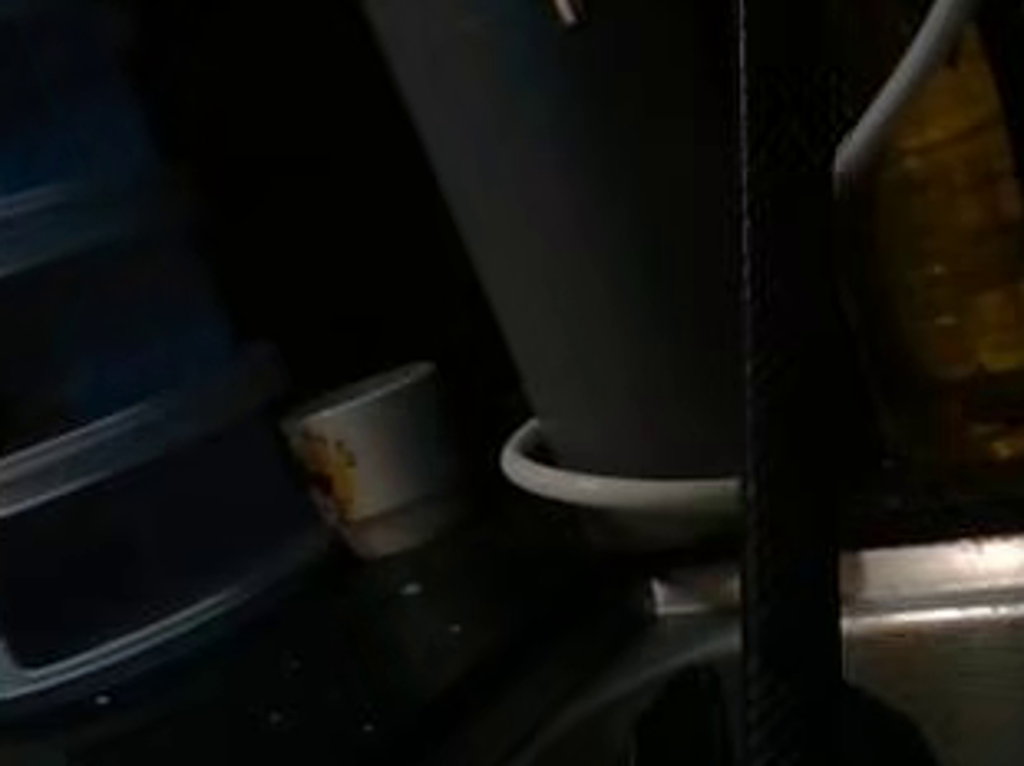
Edge to edge, how wide is the small printed cup @ (371, 444) in inches?
Answer:
2.9 inches
